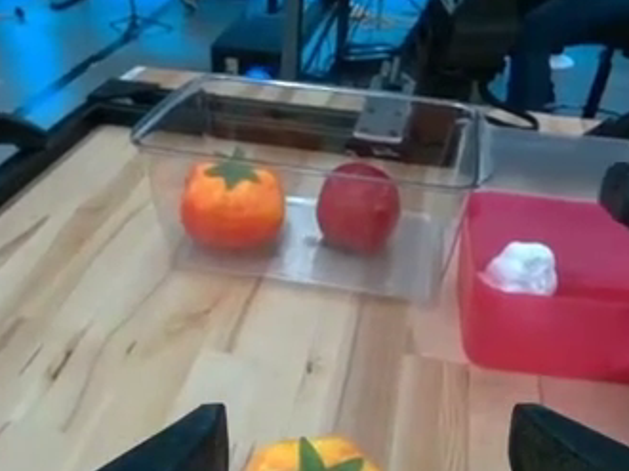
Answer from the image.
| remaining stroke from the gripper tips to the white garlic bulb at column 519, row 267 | 301 millimetres. |
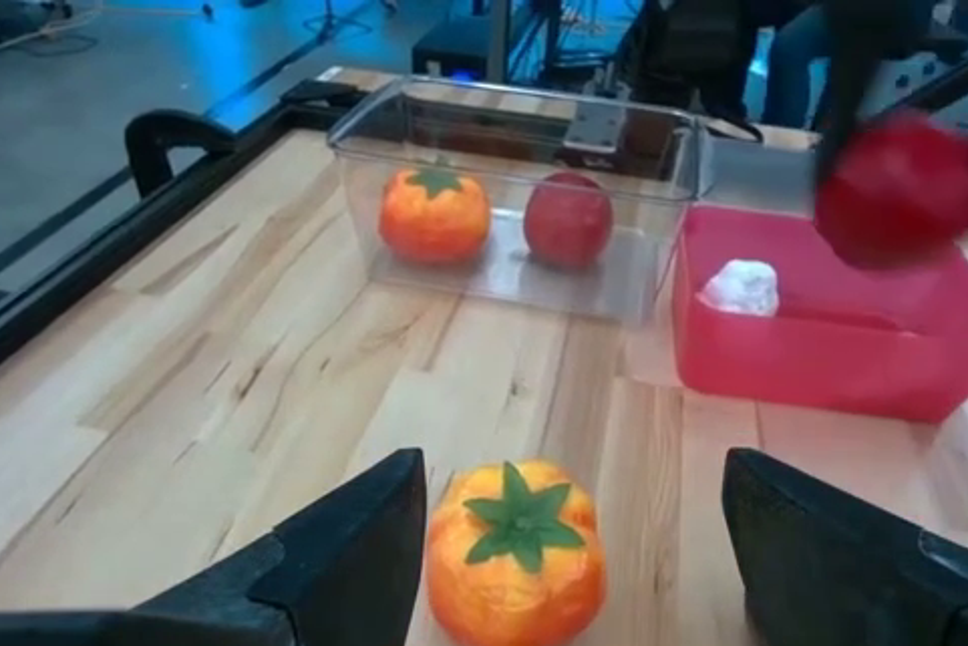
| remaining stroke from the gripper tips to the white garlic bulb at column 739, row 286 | 302 millimetres. |
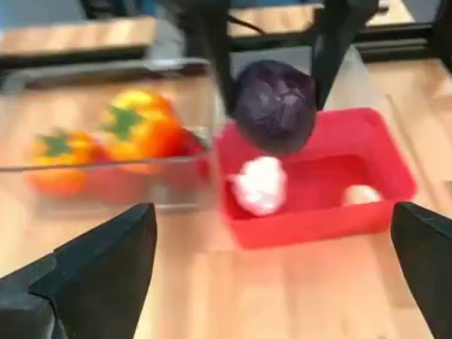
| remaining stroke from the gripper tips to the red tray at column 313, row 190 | 308 millimetres. |
